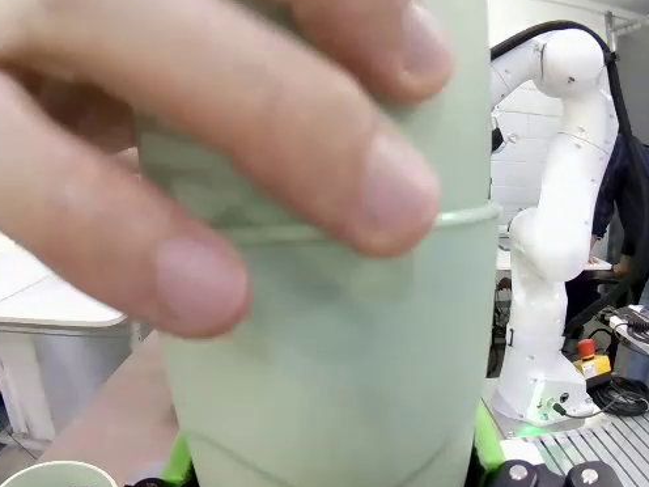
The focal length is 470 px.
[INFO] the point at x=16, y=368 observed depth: 1795 millimetres
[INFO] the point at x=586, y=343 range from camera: 947 millimetres
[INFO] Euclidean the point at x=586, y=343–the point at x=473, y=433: 1028 millimetres
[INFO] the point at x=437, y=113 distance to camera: 75 millimetres
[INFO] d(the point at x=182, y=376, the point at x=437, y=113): 68 millimetres
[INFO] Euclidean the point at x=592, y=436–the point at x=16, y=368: 2193 millimetres
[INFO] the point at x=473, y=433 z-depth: 103 millimetres
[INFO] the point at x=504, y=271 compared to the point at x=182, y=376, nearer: the point at x=182, y=376
